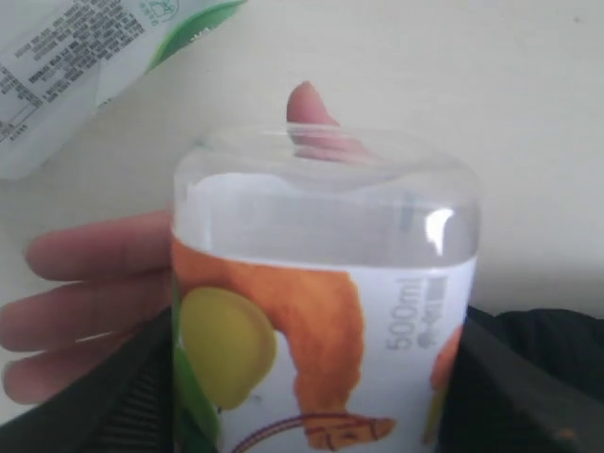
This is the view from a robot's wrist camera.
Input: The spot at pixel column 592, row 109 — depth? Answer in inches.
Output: 9.3 inches
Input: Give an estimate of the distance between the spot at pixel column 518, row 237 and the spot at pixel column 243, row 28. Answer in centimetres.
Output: 17.5 centimetres
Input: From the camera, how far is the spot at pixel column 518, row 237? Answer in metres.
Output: 0.240 metres
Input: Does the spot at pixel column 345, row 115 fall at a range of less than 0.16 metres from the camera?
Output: no
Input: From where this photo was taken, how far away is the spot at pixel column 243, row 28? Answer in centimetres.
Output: 23.4 centimetres
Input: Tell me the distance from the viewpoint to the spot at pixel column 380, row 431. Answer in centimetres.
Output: 9.2 centimetres
